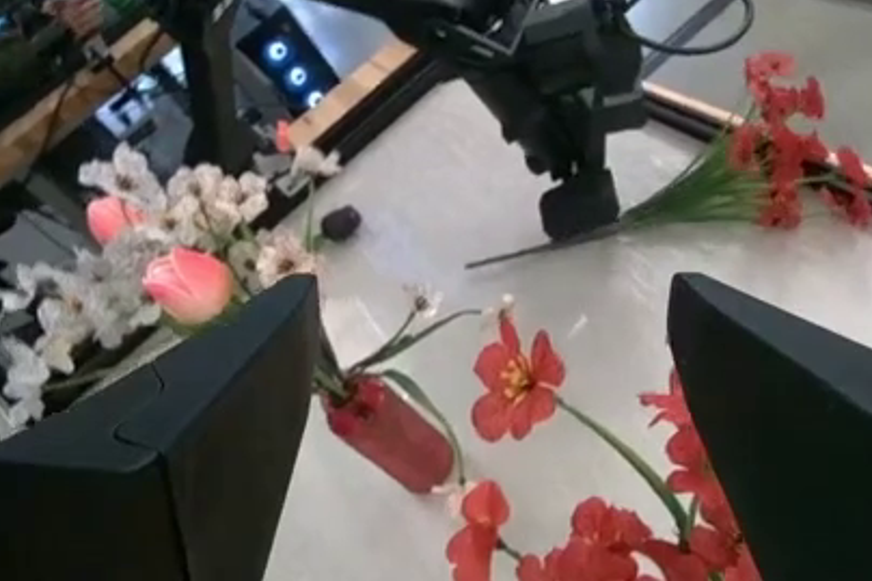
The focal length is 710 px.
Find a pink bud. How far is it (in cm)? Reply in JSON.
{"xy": [186, 281], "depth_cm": 33.5}
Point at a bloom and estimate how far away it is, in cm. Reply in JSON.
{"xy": [471, 545], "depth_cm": 25.0}
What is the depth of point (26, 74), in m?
1.59
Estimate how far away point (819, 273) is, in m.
0.55
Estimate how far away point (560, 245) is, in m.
0.68
